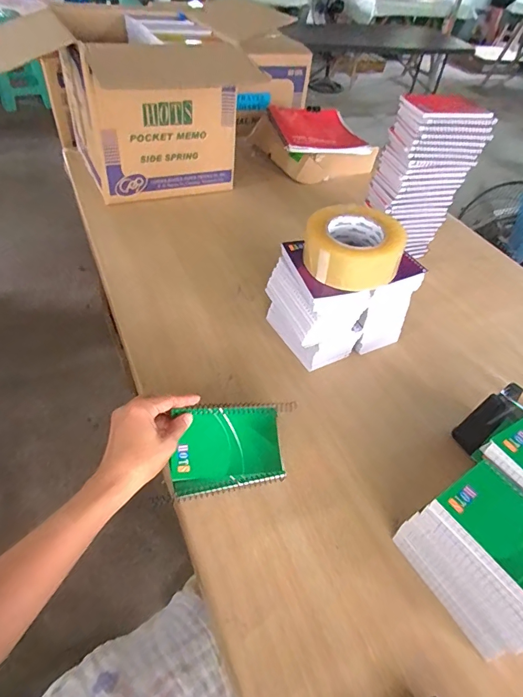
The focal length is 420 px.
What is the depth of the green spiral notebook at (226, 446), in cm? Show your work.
Endpoints: (167, 465), (283, 465)
Actual span ≈ 13.8 cm
Span in the image = 283 - 167 = 116 px
Distance from the camera = focal length × actual span / span in the image = 420 × 13.8 / 116 = 50.0 cm
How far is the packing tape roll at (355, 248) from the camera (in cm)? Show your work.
Endpoints: (302, 248), (404, 248)
Actual span ≈ 14.0 cm
Span in the image = 404 - 302 = 102 px
Distance from the camera = focal length × actual span / span in the image = 420 × 14.0 / 102 = 57.6 cm
